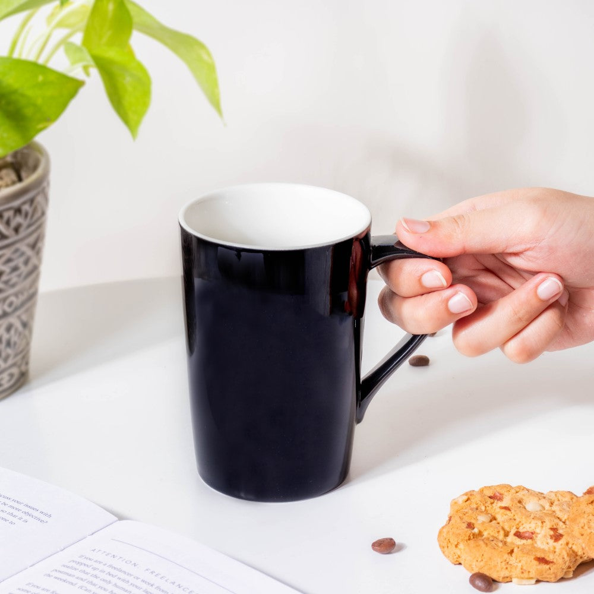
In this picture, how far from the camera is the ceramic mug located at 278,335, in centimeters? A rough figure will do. 55 centimeters, roughly.
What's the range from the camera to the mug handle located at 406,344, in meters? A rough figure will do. Around 0.60 meters.
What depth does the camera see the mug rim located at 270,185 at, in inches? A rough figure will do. The camera is 24 inches from the mug rim located at 270,185.
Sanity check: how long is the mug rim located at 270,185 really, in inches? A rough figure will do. Looks like 3 inches.
